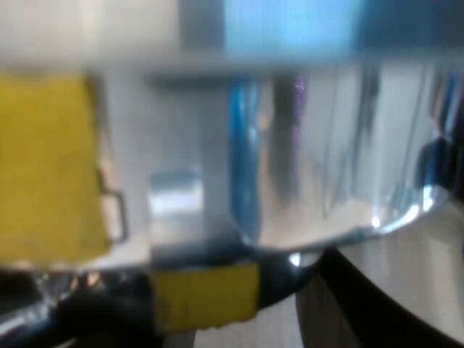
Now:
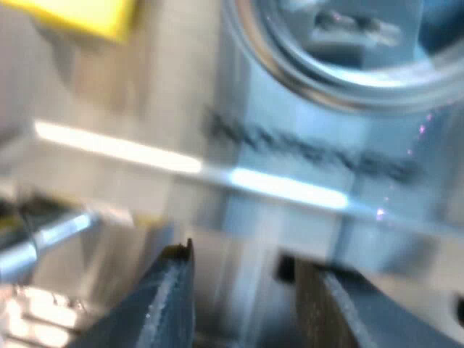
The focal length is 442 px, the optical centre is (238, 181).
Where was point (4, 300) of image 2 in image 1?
out of view
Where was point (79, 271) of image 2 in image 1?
out of view
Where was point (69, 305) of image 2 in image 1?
out of view
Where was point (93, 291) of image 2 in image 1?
out of view
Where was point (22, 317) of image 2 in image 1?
out of view
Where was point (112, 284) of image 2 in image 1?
out of view
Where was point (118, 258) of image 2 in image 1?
out of view
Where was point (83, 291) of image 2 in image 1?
out of view
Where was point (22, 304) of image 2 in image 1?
out of view
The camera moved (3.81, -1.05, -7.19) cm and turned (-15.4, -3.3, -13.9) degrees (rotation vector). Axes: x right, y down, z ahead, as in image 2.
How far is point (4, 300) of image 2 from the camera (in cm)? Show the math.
Same point in image 1: out of view, so can't triangulate
Depth: about 27.2 cm
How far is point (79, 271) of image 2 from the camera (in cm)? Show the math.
Same point in image 1: out of view, so can't triangulate
Depth: about 27.0 cm
